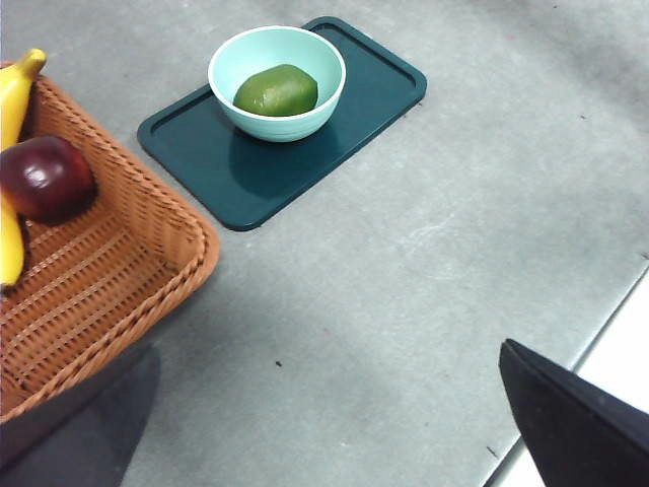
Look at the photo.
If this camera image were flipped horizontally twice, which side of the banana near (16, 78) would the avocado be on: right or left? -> right
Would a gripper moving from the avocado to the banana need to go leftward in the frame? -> yes
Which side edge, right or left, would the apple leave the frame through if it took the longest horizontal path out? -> right
